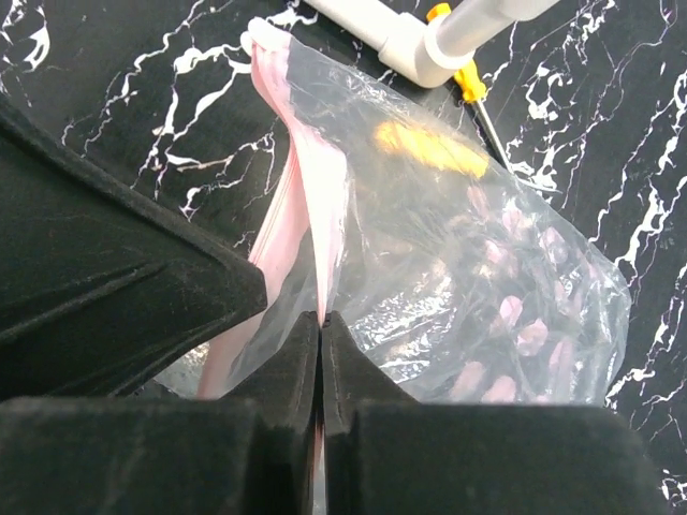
Prompt: Say the depth of the surface at (556, 93). Answer in cm. Format: JSON
Response: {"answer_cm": 35.9}

Prompt: Distance of the surface at (91, 34) relative to the surface at (474, 120)? Answer in cm. Format: JSON
Response: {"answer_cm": 26.3}

Prompt: Please determine whether the surface at (393, 49) is closer to the camera than the surface at (590, 303). Format: JSON
Response: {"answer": true}

Prompt: Is the surface at (179, 71) at a shallower depth than the surface at (474, 120)? Format: JSON
Response: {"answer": true}

Prompt: What distance separates the surface at (398, 362) from the camera? Answer in cm. Format: JSON
Response: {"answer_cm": 31.5}

Prompt: What's the depth of the surface at (91, 34) in this frame? Answer in cm. Format: JSON
Response: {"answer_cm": 28.5}

